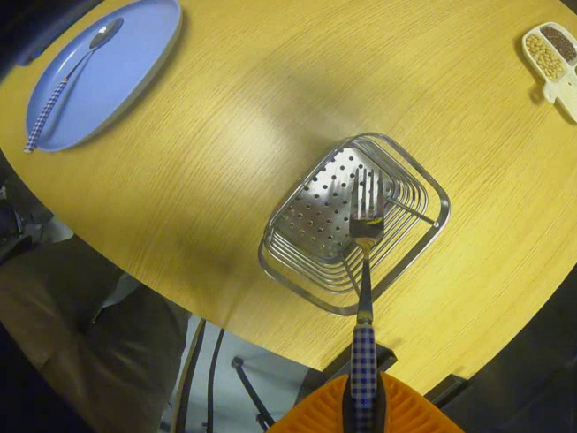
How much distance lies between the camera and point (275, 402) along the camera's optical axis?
1163 millimetres

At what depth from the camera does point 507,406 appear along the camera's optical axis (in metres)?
0.260

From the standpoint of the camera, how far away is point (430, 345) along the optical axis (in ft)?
0.927

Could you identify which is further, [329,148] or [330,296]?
[330,296]

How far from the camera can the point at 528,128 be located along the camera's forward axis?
0.717 feet

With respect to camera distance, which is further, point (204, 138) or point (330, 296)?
point (330, 296)

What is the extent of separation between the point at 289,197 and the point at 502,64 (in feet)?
0.908

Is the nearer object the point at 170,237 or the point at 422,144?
the point at 422,144

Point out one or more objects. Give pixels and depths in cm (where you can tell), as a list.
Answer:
- spoon [71,76]
- wire cutlery holder [290,263]
- wooden table [219,111]: 23.3 cm
- blue plate [140,67]
- fork [362,306]

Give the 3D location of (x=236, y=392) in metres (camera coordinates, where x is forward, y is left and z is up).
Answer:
(1.186, 0.328, -0.967)

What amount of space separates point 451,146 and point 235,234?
218 millimetres

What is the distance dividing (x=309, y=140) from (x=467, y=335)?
0.316 metres

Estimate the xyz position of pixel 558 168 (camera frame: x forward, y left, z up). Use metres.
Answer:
(0.224, -0.299, 0.085)

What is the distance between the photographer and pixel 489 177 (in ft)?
0.772

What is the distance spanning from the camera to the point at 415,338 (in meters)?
0.281

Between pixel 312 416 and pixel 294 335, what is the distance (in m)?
0.208

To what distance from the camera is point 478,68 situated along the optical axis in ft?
0.689

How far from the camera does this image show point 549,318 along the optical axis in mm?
262
